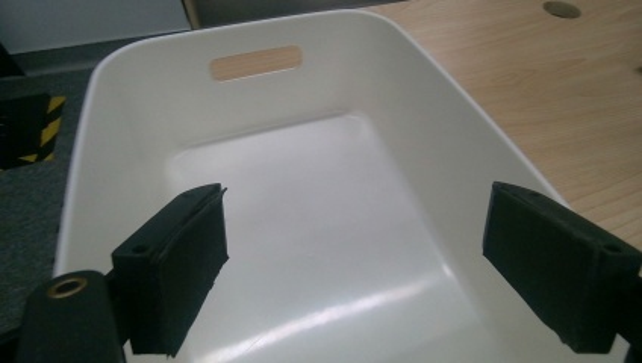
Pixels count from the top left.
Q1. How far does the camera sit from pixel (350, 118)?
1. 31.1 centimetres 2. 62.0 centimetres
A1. 1. 31.1 centimetres

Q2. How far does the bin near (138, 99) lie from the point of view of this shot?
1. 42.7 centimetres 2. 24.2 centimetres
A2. 2. 24.2 centimetres

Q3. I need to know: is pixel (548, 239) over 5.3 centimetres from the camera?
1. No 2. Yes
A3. 2. Yes

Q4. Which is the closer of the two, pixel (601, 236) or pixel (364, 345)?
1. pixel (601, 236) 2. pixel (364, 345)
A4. 1. pixel (601, 236)

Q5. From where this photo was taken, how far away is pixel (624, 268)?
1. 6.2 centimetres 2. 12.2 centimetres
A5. 1. 6.2 centimetres

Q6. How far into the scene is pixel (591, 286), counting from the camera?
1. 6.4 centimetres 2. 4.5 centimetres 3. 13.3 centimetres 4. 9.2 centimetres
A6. 1. 6.4 centimetres

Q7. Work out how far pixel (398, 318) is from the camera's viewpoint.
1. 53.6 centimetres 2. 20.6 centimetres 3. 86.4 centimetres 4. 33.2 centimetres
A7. 2. 20.6 centimetres

